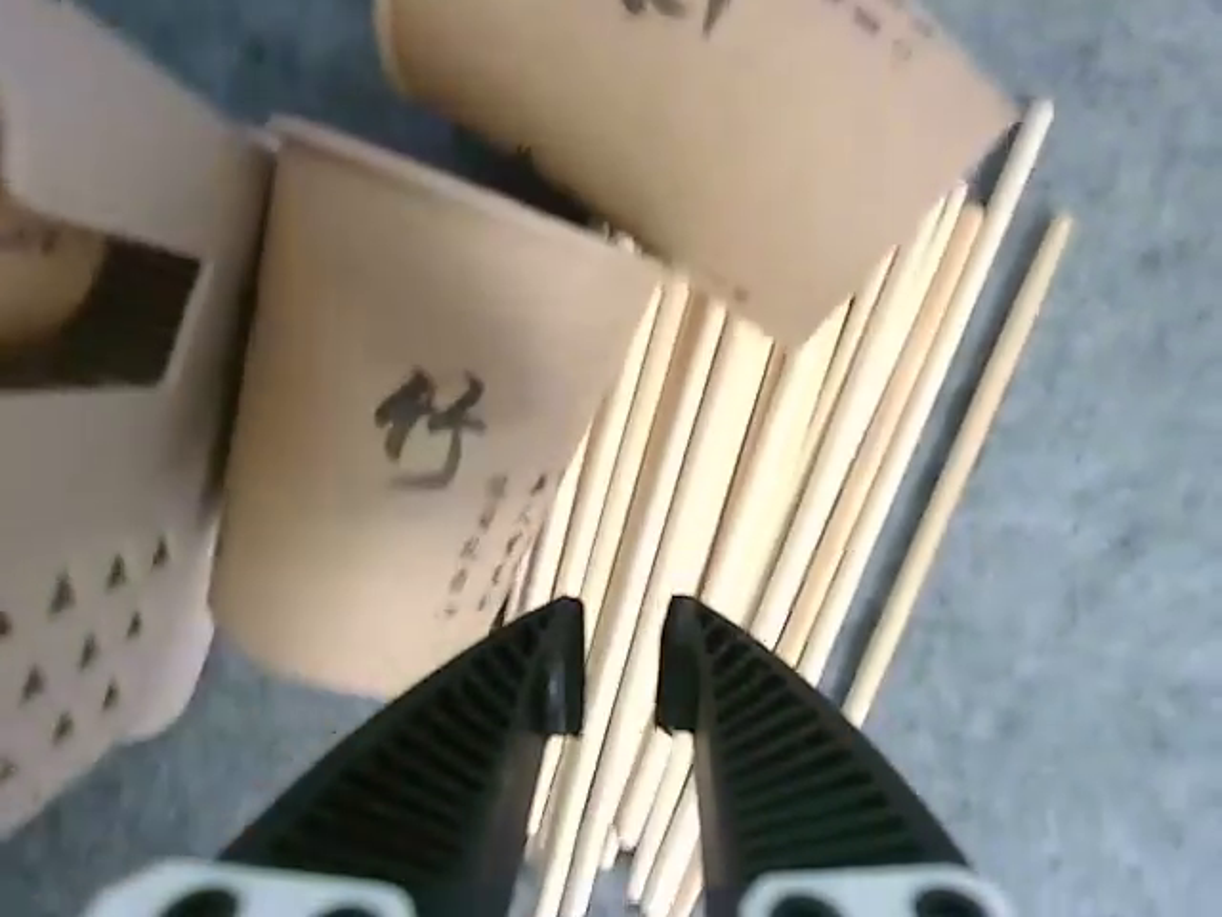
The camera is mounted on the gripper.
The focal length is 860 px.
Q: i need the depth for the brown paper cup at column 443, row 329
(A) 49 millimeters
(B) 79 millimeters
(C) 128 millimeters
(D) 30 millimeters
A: (C) 128 millimeters
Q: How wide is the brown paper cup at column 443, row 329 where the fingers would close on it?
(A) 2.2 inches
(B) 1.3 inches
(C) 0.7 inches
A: (A) 2.2 inches
